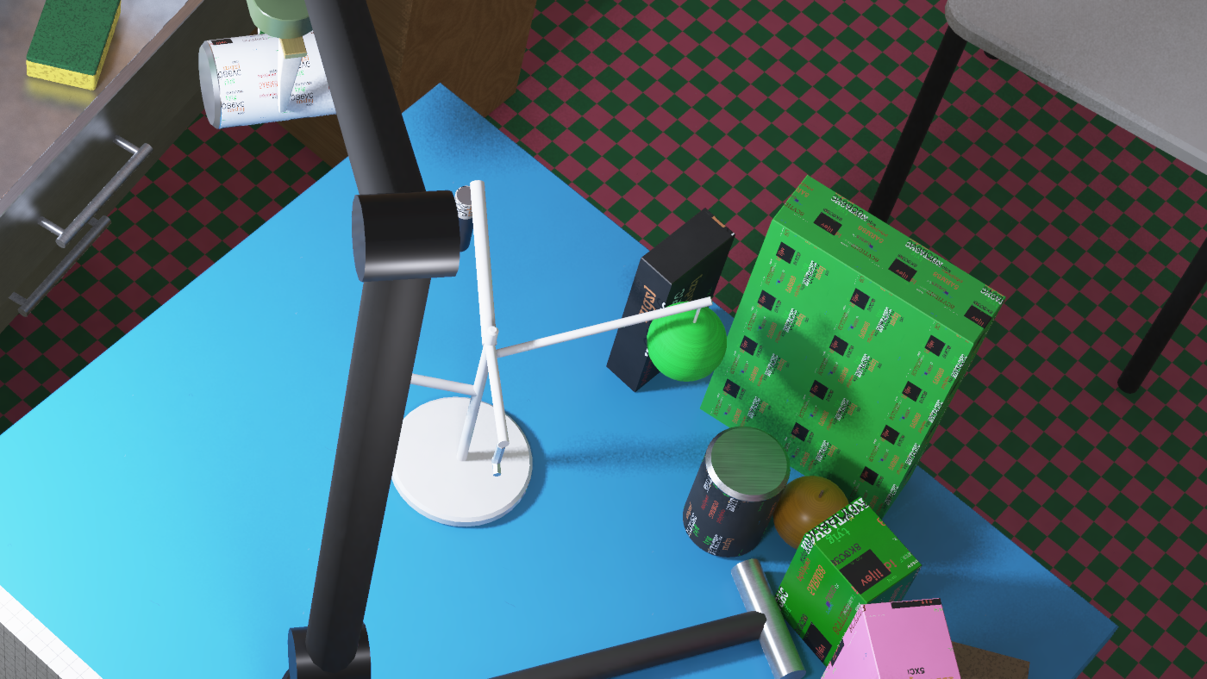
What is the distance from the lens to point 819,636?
233.2cm

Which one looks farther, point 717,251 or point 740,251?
point 740,251

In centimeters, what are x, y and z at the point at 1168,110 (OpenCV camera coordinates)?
(64.4, -26.1, 310.9)

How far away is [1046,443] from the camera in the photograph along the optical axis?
3.395 metres

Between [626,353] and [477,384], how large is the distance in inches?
8.11

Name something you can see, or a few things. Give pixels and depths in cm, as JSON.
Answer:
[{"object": "can", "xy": [735, 491], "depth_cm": 230.0}, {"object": "ball", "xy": [687, 344], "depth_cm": 223.4}]

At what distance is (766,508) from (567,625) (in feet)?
0.646

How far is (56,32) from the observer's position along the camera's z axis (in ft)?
8.666

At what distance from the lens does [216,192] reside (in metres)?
3.387

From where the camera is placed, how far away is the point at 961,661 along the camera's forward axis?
2351mm

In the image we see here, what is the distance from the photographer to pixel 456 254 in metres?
1.672

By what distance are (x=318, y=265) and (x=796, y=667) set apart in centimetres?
57.1

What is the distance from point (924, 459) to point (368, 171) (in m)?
1.741

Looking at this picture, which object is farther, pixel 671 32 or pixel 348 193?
pixel 671 32

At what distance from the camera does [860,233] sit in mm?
2225

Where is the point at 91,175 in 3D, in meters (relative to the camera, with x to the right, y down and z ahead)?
(-0.475, -0.153, 2.535)

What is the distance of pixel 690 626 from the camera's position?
232.7 cm
